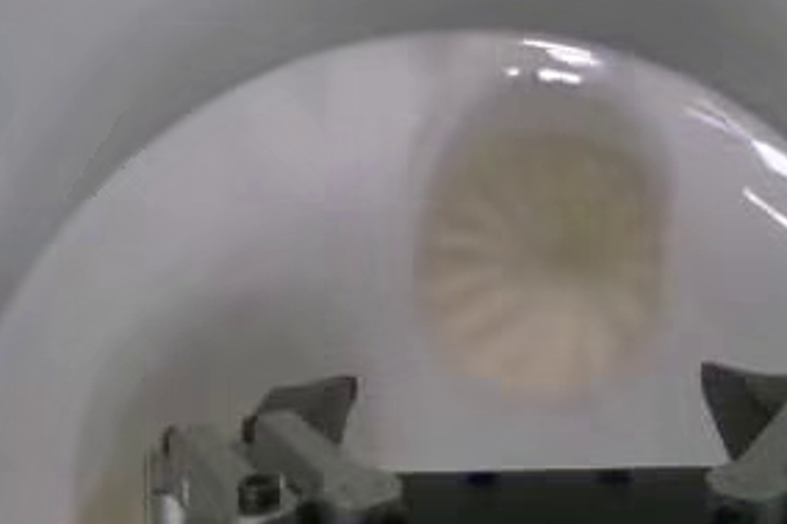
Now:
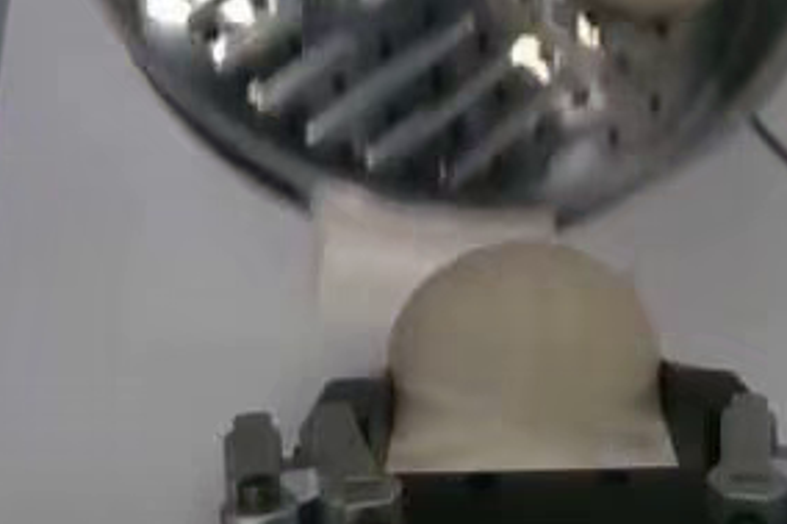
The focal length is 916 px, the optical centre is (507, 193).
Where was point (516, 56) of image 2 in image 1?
out of view
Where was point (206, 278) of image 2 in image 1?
out of view
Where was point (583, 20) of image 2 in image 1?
out of view
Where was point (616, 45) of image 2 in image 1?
out of view
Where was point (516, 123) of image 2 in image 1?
out of view
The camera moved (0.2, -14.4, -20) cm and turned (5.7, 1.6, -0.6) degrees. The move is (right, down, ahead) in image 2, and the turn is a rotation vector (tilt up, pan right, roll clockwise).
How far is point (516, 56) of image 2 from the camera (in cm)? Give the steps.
In image 1: out of view, so can't triangulate
Depth by eye ≈ 39.4 cm
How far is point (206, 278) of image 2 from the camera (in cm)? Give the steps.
In image 1: out of view, so can't triangulate
Depth by eye ≈ 50.2 cm
